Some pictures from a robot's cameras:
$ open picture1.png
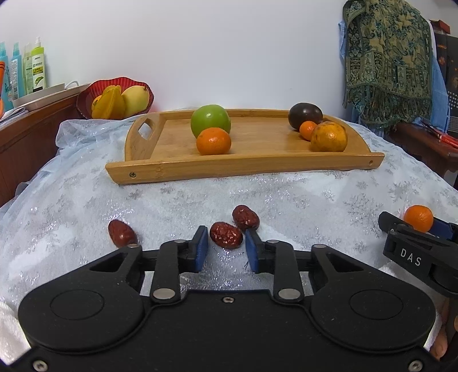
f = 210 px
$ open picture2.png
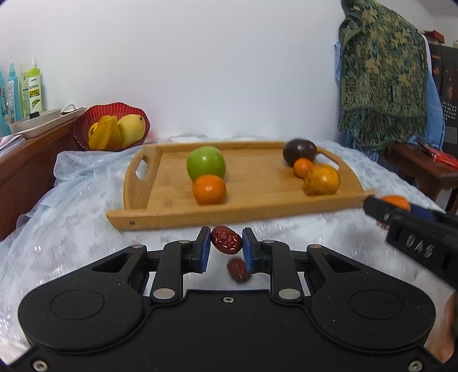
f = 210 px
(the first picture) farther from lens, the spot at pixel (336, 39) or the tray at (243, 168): the spot at pixel (336, 39)
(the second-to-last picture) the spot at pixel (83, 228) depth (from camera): 170 millimeters
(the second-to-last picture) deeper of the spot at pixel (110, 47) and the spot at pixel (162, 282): the spot at pixel (110, 47)
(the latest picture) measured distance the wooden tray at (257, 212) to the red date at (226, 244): 121 millimeters
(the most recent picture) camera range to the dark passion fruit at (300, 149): 363 millimeters
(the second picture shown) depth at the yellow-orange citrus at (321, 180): 271 millimeters
